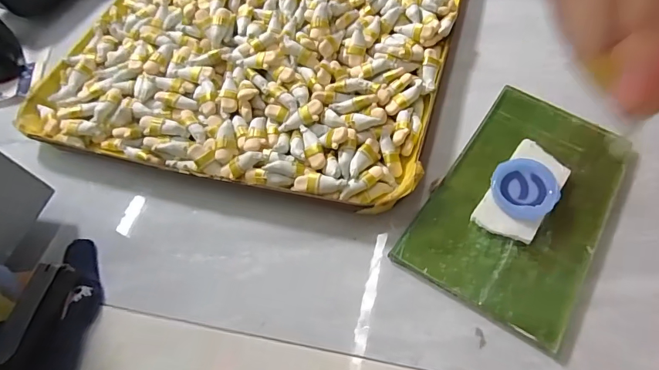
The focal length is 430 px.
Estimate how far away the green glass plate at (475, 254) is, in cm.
18.4
